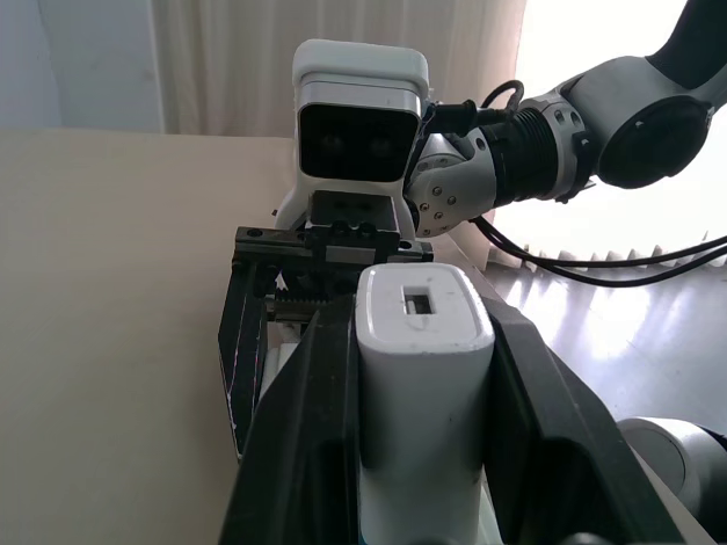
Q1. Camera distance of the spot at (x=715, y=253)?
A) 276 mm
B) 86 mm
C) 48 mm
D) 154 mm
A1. A

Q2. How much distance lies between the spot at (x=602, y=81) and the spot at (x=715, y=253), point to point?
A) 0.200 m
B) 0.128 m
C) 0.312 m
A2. B

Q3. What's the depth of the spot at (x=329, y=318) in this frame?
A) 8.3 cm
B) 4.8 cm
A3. A

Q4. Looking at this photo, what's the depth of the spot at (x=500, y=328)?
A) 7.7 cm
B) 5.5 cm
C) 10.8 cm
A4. A

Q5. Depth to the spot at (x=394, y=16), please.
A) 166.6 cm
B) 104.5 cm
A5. B

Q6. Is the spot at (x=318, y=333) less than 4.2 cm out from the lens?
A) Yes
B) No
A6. B

